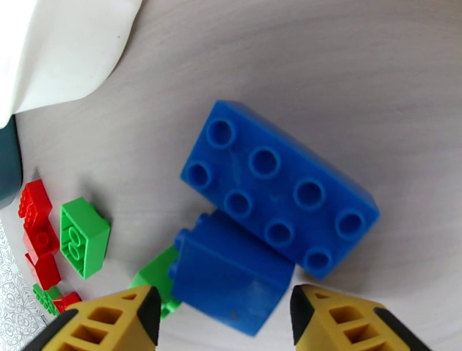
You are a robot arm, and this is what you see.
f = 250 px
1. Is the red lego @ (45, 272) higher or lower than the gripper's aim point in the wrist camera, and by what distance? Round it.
Down: 10cm.
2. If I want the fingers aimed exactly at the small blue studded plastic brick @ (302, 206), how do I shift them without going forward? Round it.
Right: 2cm, up: 5cm.
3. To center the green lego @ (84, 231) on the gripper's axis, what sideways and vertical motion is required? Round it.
Left: 9cm, up: 0cm.
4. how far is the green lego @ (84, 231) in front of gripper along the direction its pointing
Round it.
About 3cm.
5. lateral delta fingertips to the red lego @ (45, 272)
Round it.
Left: 21cm.
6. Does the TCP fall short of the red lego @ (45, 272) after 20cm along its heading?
No.
